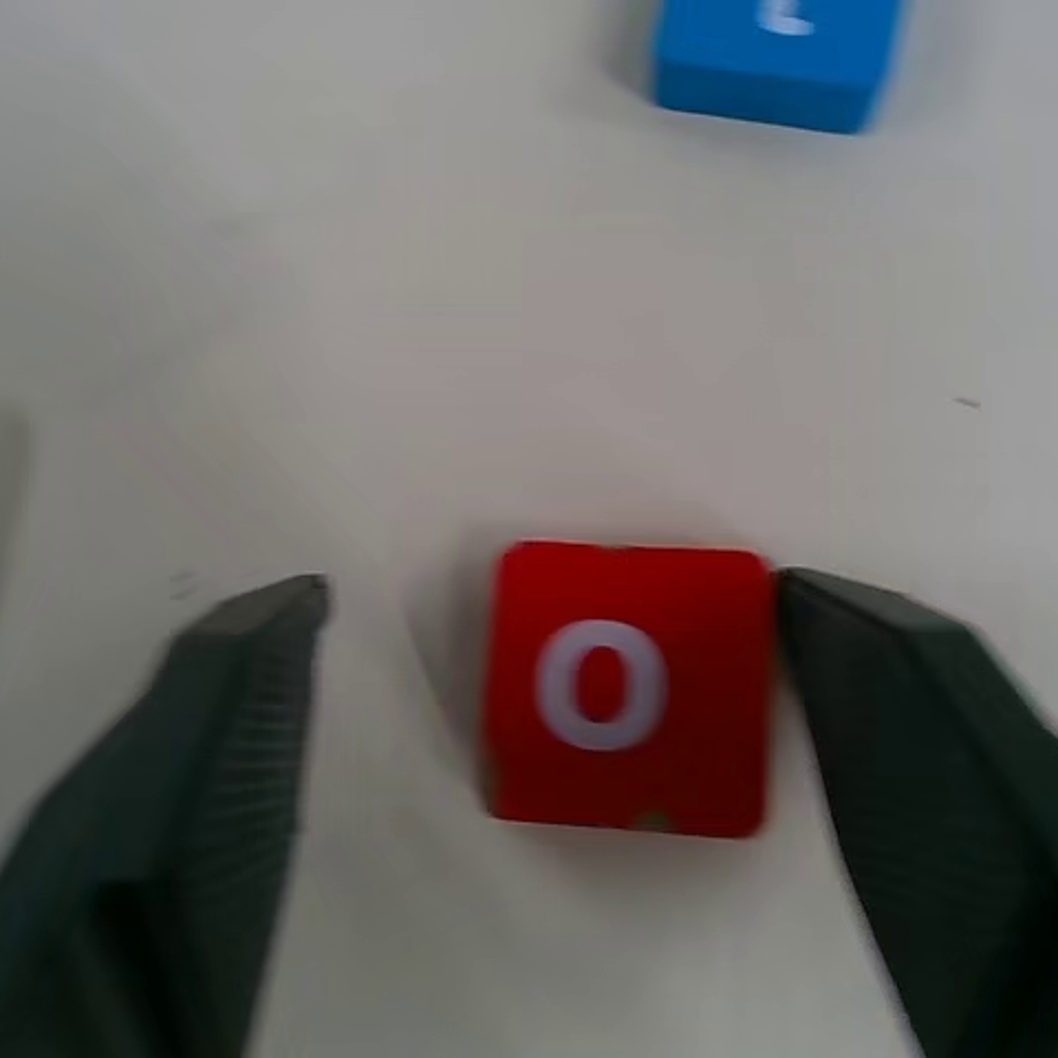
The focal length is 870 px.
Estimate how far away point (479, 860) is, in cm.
11.1
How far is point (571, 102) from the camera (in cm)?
13.5
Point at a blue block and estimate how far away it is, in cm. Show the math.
Location: (803, 65)
Edges: (655, 66), (887, 66)
Size in the image = 887 − 655 = 232 px
Physical size ≈ 3.2 cm
Depth = focal length × physical size ÷ size in the image = 870 × 3.2 ÷ 232 = 12.0 cm
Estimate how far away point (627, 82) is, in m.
0.135
